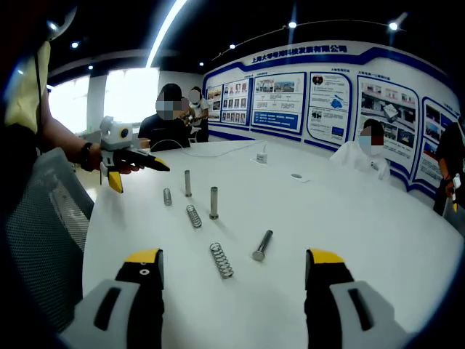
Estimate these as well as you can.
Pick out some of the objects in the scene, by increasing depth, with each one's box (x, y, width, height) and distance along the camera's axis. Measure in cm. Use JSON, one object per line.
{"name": "metal spring", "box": [209, 242, 25, 36], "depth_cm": 16.9}
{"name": "metal pin", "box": [252, 230, 21, 31], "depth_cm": 18.0}
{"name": "metal spring", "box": [186, 204, 16, 24], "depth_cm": 25.8}
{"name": "metal pin", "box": [209, 187, 10, 33], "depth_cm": 26.2}
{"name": "metal spring", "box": [163, 188, 9, 18], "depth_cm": 28.4}
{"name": "metal pin", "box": [185, 170, 7, 27], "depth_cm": 32.5}
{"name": "white power adapter", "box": [256, 143, 11, 21], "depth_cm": 60.2}
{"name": "black cap", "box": [157, 84, 25, 18], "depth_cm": 87.1}

